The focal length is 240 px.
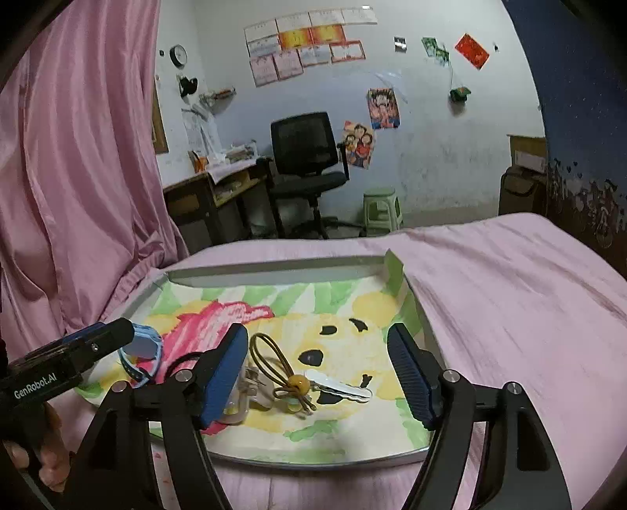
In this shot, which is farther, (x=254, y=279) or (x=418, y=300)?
(x=254, y=279)

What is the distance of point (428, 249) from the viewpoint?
359 mm

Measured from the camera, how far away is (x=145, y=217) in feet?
2.473

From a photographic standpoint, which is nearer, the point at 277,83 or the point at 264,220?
the point at 277,83

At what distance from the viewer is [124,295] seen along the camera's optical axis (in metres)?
0.591

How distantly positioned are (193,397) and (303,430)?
0.111 metres

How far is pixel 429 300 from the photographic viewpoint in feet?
0.814

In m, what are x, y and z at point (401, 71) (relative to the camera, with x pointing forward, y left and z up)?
(1.420, -0.714, 1.603)

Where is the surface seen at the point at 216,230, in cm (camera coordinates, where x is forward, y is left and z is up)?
(90.7, 39.8, 13.6)

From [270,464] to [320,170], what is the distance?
1799 millimetres

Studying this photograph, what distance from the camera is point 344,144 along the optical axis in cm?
142.9

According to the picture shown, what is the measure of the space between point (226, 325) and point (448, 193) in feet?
7.224

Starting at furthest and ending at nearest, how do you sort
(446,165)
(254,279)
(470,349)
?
1. (446,165)
2. (254,279)
3. (470,349)

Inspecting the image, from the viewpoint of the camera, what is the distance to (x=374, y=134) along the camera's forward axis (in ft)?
5.608

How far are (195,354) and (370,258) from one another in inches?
9.39

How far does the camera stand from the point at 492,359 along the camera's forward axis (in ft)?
0.502

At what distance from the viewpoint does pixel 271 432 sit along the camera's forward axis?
5.48 inches

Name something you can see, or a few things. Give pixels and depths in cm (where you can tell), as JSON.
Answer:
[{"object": "cluttered wooden desk", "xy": [211, 188], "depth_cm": 86.6}, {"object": "round clock", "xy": [178, 54]}, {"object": "black office chair", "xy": [303, 156], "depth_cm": 162.0}, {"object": "pink curtain", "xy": [78, 176]}, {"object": "pale green plastic stool", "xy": [382, 209], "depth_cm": 171.4}]
